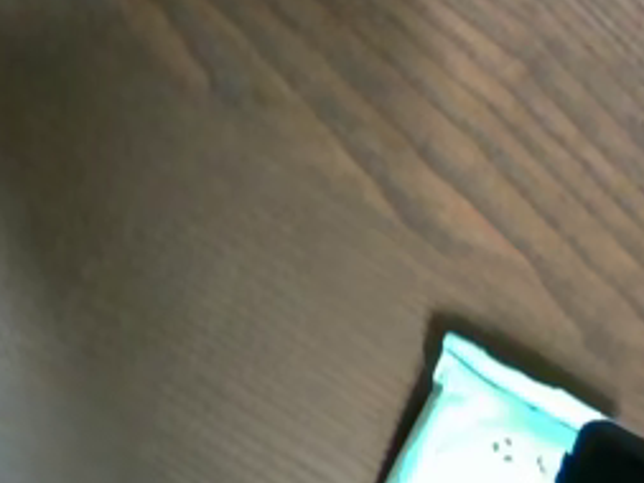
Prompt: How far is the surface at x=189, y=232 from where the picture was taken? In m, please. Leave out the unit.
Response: 0.24

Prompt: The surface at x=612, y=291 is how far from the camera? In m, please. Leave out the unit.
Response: 0.32

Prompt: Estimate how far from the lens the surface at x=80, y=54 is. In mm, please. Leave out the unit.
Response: 224

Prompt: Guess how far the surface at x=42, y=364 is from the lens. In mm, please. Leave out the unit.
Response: 226

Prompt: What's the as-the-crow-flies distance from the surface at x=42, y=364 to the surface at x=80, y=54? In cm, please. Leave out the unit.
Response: 9

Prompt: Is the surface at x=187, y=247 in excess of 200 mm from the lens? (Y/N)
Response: Y

